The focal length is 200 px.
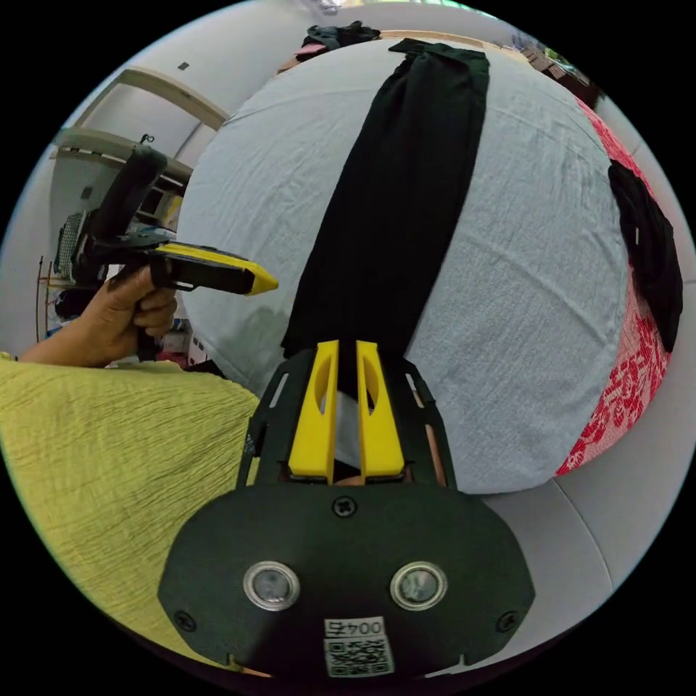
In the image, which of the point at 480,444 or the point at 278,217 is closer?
the point at 480,444

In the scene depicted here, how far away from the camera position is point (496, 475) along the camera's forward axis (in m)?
0.227

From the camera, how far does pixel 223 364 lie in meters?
0.390

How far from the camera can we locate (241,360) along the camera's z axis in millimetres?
368

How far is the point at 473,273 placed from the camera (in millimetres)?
225

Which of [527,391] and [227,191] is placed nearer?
[527,391]

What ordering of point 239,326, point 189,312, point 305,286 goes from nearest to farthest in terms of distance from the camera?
point 305,286 < point 239,326 < point 189,312

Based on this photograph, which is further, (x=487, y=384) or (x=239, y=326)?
(x=239, y=326)

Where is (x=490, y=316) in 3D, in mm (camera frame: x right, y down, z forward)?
(182, -48, 222)

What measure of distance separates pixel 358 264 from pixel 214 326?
0.347m

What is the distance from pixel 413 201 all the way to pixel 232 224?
38.8 cm

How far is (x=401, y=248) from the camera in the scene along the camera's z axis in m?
0.248

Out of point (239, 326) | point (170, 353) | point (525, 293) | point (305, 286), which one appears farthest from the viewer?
point (170, 353)

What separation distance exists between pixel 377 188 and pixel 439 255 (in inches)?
5.78

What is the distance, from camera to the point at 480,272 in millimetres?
222

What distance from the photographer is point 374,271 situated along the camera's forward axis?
10.33 inches

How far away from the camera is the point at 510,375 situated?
0.218m

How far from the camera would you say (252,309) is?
1.138ft

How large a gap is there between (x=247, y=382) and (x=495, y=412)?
424mm

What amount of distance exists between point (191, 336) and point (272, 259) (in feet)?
8.800

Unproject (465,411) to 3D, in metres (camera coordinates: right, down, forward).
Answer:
(0.156, 0.078, 0.241)

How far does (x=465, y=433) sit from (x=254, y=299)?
1.342 feet

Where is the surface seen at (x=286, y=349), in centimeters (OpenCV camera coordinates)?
(-10.3, -0.6, 32.1)
